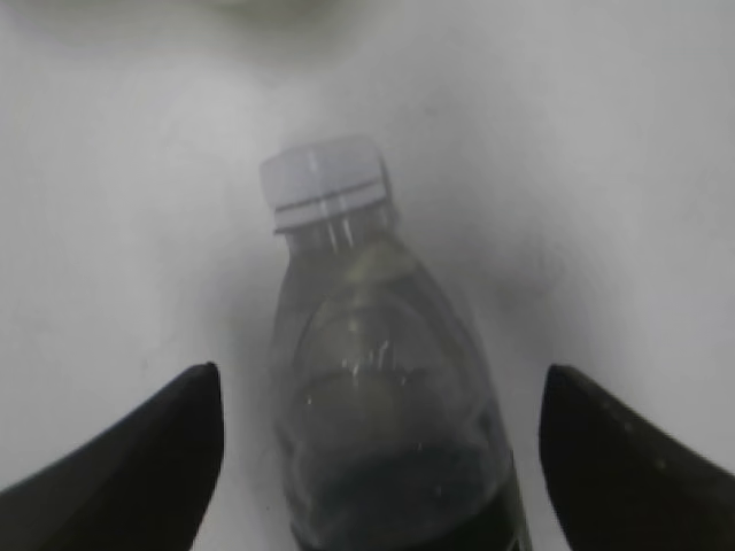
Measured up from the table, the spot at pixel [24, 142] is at 0.000 m.
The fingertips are 0.062 m off the table.
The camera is 0.176 m above the table.
